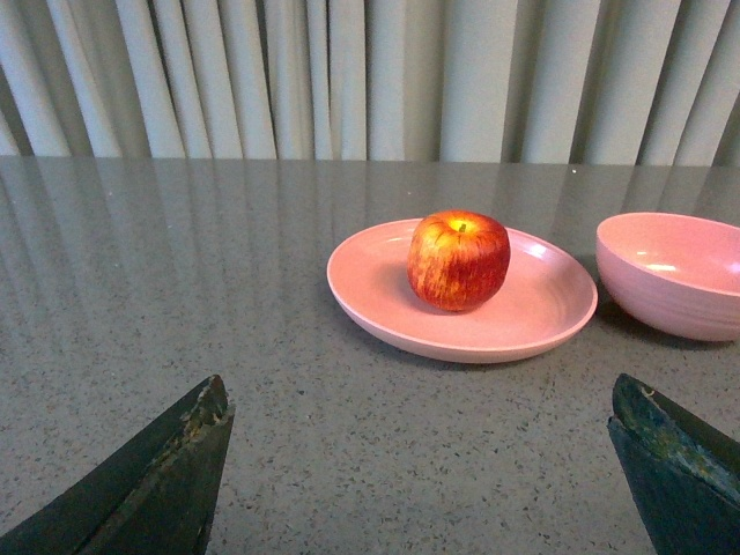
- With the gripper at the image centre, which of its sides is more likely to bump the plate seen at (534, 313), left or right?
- right
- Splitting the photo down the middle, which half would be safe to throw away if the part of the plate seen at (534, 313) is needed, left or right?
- left
